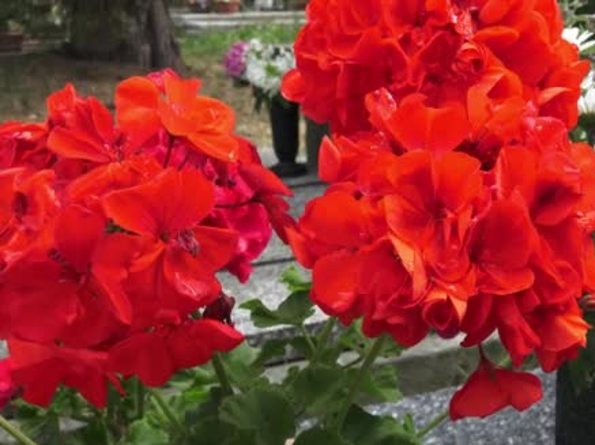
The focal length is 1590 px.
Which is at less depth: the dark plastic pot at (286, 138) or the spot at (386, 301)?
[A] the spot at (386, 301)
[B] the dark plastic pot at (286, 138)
[A] the spot at (386, 301)
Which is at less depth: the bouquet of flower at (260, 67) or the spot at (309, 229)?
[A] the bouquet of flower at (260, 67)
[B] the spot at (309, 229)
[B] the spot at (309, 229)
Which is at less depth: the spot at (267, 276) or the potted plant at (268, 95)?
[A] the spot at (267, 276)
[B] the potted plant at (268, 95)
[A] the spot at (267, 276)
